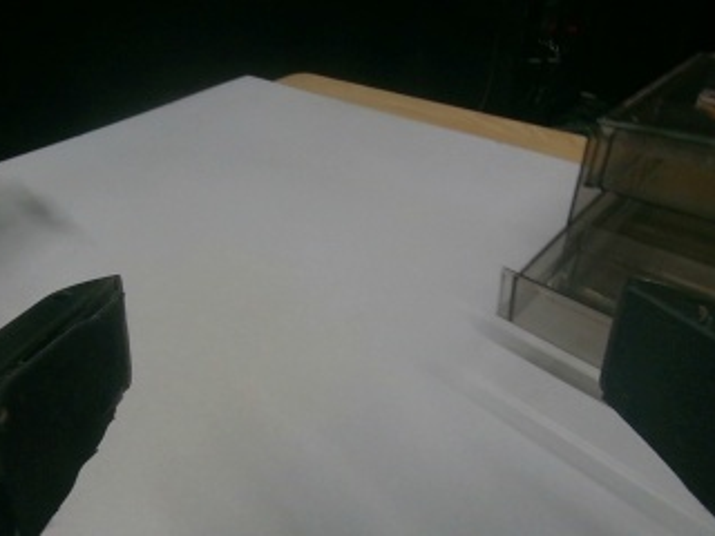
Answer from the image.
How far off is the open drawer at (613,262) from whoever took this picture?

258 mm.

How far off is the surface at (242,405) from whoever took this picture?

239 mm.

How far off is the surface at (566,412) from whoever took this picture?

231 mm.

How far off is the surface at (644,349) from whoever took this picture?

85 mm.

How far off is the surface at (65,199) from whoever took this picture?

421 mm.

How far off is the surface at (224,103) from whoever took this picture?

599 mm.

